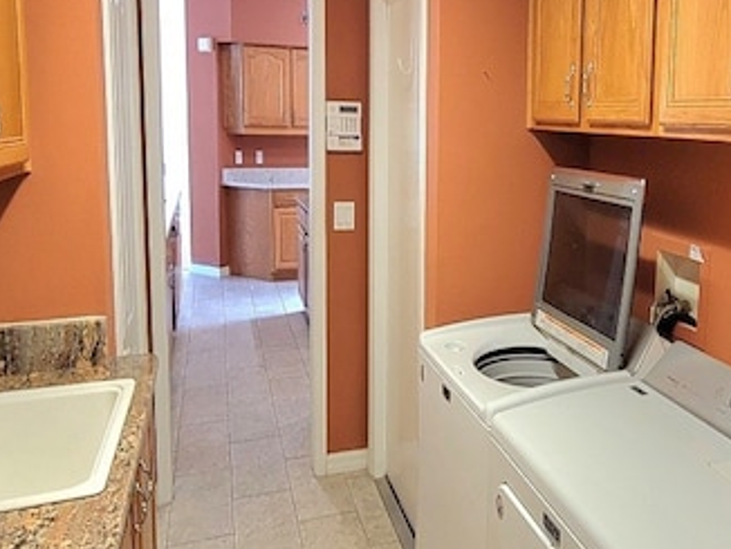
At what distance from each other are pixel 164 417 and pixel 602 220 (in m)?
2.02

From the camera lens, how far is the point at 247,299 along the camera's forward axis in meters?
6.49

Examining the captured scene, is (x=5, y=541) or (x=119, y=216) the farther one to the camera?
(x=119, y=216)

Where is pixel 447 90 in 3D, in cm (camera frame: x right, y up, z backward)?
(26, 58, -228)

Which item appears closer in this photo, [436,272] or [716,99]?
[716,99]

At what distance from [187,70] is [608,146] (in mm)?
5784

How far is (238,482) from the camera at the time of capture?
3.34 metres

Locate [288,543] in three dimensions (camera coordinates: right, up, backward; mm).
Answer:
(-271, -997, -2877)

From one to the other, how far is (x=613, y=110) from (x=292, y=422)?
104 inches

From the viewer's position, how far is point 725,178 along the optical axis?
5.66 ft

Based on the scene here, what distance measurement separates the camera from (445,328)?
2335mm

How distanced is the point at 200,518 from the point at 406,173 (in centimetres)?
158

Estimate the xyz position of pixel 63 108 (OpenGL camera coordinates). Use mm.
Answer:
(-776, 439, -2037)

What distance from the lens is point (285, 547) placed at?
2.85 meters

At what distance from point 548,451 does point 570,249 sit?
811 millimetres

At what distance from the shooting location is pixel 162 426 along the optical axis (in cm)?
316

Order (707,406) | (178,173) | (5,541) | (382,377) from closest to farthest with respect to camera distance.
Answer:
(5,541), (707,406), (382,377), (178,173)

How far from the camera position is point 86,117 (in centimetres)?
206

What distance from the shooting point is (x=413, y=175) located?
2.80 m

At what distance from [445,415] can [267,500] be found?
1449 mm

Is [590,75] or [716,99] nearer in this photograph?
[716,99]

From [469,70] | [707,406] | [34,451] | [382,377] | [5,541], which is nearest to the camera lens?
[5,541]

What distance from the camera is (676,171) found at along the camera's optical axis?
1.92 meters
